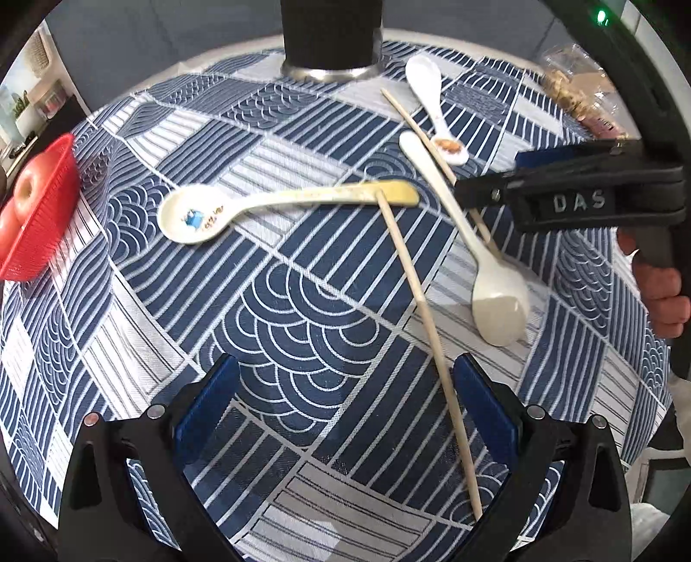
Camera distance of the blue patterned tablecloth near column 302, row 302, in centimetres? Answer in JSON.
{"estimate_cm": 12.6}
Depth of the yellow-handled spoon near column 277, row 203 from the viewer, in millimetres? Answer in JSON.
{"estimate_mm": 135}
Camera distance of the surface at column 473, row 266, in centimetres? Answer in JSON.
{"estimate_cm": 13.5}
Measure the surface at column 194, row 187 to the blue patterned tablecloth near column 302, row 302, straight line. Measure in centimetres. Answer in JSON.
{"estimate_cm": 10.0}
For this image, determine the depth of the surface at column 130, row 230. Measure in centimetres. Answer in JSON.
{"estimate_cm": 14.2}
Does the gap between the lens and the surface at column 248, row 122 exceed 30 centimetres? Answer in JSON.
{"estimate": false}
